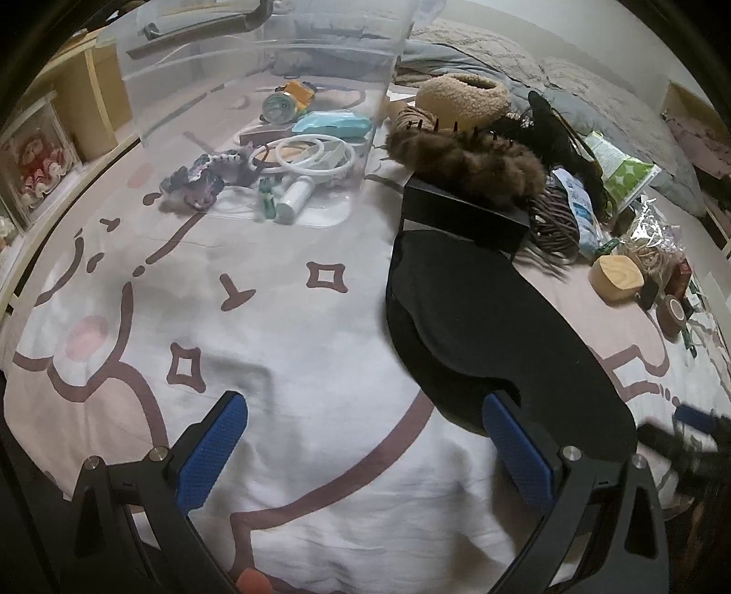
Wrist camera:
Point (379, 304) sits 17.2 cm from the camera.
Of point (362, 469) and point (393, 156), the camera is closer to point (362, 469).
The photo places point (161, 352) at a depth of 13.4 cm.
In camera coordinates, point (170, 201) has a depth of 22.3 cm.
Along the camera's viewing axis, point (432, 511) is 10.5 cm out.
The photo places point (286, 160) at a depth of 23.4 cm.
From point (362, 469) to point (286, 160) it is 25.9 cm.
